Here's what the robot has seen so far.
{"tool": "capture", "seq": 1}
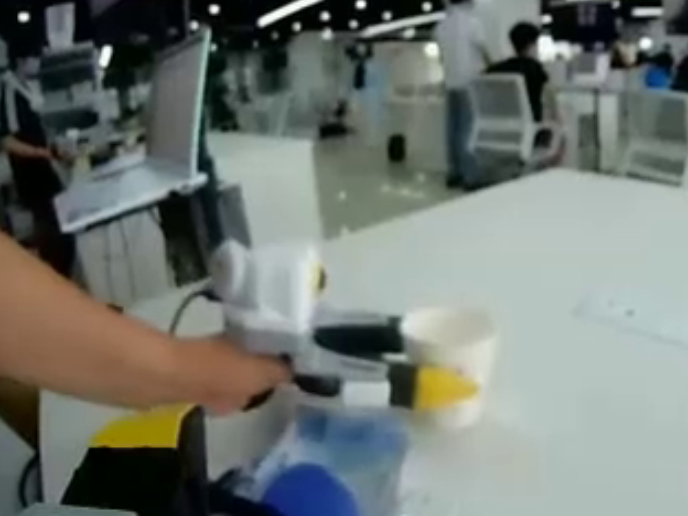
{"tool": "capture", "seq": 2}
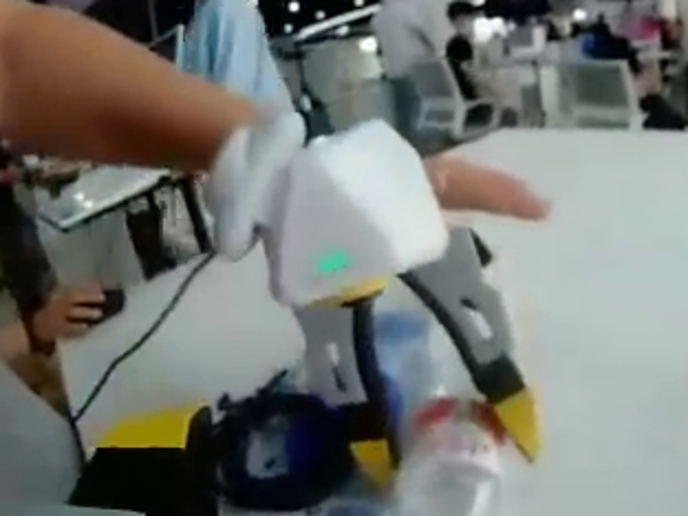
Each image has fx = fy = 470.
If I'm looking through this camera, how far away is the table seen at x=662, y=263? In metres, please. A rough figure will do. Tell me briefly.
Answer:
Estimated at 0.4 metres.
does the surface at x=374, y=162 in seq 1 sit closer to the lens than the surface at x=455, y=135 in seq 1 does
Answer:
Nope.
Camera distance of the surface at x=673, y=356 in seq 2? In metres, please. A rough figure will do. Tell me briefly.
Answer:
0.3 metres.
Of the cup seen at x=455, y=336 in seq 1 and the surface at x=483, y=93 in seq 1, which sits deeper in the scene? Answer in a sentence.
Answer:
My answer is the surface at x=483, y=93 in seq 1.
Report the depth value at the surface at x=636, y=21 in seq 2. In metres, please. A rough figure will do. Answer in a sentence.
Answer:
I'd say 2.5 metres.
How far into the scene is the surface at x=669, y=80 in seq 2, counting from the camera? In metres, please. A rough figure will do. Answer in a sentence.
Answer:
Its depth is about 2.1 metres.
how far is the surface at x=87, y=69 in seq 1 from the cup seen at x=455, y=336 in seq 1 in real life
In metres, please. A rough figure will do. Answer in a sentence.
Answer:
My estimate is 5.0 metres.
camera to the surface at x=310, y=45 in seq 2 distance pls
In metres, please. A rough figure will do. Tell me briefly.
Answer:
Estimated at 4.9 metres.
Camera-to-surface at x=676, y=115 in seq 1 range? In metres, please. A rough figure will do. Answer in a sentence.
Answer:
That's 1.9 metres.
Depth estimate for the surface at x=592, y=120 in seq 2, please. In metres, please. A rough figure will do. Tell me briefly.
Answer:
2.4 metres.
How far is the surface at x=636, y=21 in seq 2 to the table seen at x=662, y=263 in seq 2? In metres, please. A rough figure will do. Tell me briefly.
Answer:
3.1 metres
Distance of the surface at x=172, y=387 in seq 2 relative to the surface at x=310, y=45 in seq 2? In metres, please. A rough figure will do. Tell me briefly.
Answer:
Approximately 5.1 metres.
